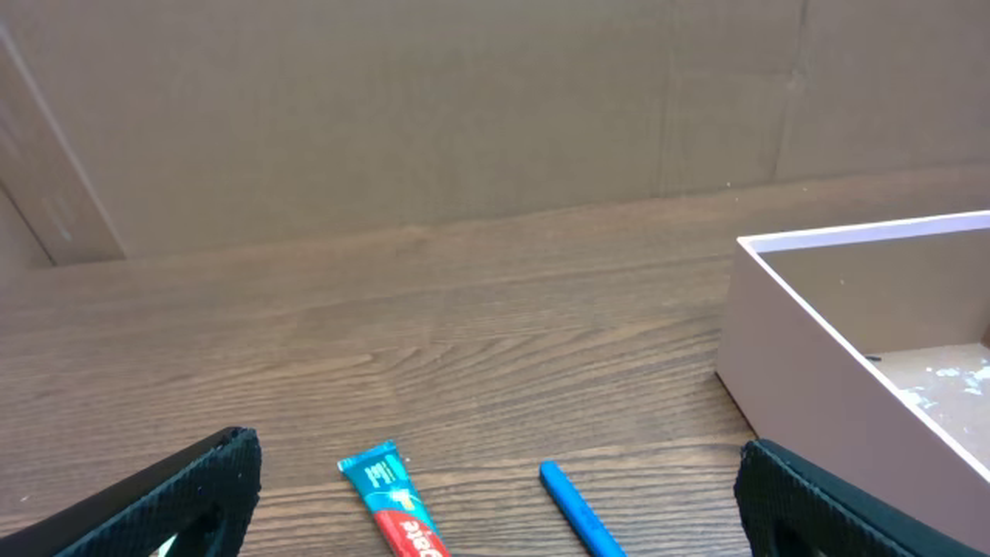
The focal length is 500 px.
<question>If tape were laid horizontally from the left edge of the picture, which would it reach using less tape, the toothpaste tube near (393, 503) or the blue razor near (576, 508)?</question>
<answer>The toothpaste tube</answer>
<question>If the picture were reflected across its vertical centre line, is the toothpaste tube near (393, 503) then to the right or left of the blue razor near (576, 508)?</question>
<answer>Right</answer>
